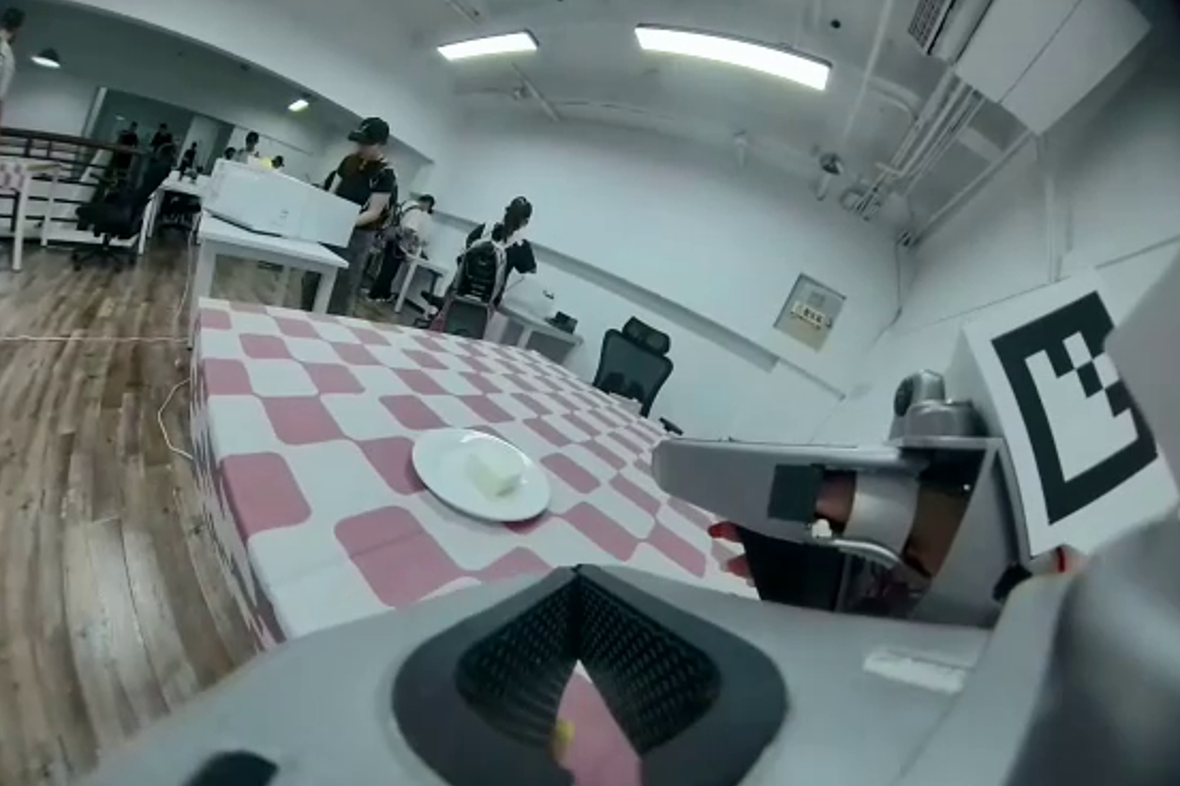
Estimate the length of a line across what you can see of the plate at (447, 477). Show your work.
Physical span ≈ 15.2 cm
Edges: (410, 455), (550, 495)
Span in pixels = sqrt((550 - 410)^2 + (495 - 455)^2) = 146 px
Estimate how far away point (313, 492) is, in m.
0.208
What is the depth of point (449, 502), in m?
0.268
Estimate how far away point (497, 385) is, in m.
0.636
